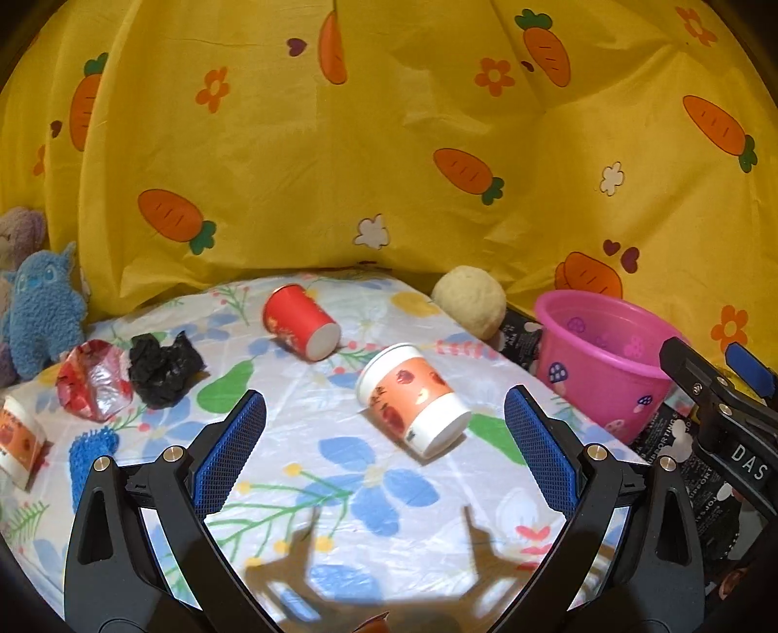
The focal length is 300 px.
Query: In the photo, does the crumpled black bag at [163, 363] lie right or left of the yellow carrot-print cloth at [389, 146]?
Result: left
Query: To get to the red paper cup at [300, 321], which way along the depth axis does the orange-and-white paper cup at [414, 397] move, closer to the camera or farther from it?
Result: farther
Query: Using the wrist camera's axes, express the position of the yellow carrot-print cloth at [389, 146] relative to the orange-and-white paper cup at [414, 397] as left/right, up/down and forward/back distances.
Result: 13 millimeters to the left, 349 millimeters up, 245 millimeters forward
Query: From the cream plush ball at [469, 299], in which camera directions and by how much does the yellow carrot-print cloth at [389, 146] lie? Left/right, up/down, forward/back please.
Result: 137 millimeters to the left, 267 millimeters up, 32 millimeters back
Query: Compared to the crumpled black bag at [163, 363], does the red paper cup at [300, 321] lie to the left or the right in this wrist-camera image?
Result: right
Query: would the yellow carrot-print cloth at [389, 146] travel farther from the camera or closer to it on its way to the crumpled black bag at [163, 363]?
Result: closer
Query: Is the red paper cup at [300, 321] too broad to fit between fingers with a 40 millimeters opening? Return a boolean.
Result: true
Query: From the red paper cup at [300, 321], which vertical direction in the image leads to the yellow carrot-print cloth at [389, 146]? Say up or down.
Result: up
